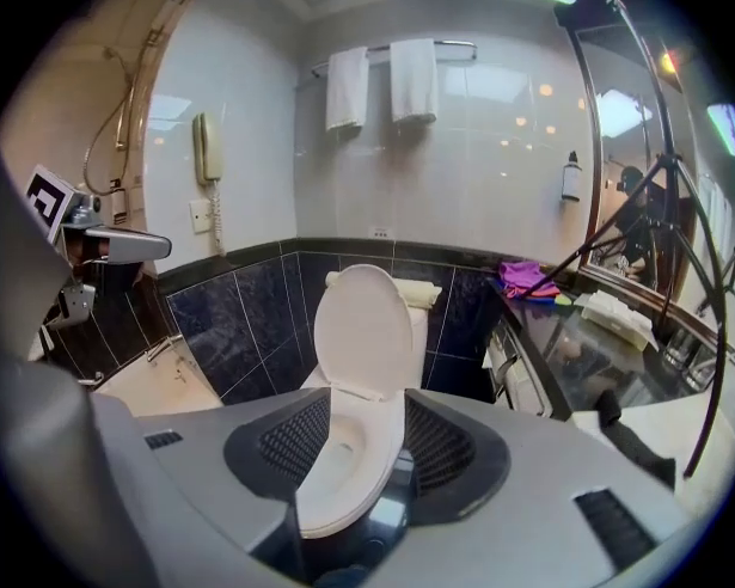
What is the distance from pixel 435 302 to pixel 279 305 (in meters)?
0.672

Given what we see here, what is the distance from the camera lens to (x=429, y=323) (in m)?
0.723

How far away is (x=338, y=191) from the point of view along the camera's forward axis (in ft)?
2.146

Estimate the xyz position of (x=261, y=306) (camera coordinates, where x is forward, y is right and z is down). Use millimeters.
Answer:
(669, -429, 49)

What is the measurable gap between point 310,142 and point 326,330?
0.762m

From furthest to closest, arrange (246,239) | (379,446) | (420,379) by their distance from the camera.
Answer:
(420,379)
(246,239)
(379,446)

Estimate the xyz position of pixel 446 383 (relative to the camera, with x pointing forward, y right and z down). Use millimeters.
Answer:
(806, 396, 446)

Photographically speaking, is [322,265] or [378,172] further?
[322,265]

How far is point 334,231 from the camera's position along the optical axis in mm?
724

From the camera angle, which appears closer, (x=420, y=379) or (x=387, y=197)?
(x=387, y=197)

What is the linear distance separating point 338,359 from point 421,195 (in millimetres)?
641

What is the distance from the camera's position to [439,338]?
734mm

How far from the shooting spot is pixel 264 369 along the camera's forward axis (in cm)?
70.9

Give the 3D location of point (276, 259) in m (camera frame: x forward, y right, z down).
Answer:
(0.713, -0.383, -0.145)

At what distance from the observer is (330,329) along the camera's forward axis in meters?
0.613

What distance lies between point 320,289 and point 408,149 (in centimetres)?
68.9

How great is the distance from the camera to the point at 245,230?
0.550 metres

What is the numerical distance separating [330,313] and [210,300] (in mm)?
395

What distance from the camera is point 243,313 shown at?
1.939ft

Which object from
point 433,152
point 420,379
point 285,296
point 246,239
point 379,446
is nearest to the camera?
point 379,446

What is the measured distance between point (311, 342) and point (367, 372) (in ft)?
1.877

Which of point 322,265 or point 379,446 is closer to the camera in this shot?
point 379,446

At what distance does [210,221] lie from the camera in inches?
16.31
